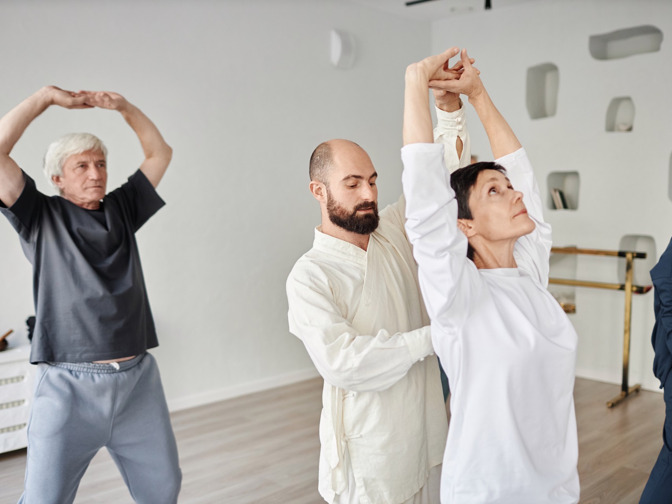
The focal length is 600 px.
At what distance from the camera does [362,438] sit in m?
1.41

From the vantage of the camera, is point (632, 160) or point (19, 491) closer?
point (19, 491)

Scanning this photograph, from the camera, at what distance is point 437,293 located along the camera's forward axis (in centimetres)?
114

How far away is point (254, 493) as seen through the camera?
111 inches

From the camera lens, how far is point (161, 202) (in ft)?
7.67

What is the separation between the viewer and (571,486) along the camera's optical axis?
1262mm

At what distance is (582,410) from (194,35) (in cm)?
360

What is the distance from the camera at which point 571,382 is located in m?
1.26

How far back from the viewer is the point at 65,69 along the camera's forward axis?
361cm

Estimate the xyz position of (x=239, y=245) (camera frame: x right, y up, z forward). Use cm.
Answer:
(-71, 5, 442)

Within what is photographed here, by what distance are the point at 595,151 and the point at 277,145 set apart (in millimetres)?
2420

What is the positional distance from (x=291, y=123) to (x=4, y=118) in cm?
299

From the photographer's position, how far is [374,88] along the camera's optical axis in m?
5.26

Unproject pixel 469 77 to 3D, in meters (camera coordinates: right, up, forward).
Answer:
(0.31, 0.40, 1.38)

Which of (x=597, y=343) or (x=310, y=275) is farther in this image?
(x=597, y=343)

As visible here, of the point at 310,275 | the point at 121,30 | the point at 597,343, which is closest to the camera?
the point at 310,275

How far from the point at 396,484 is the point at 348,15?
173 inches

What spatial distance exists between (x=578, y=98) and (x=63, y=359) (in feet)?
13.5

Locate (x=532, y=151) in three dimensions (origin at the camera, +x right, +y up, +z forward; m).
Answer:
(1.61, 0.82, 4.90)

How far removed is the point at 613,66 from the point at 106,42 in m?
3.54

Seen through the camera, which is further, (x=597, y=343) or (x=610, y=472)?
(x=597, y=343)

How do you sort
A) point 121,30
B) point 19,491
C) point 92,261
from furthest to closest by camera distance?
point 121,30, point 19,491, point 92,261

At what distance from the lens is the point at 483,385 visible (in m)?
1.17
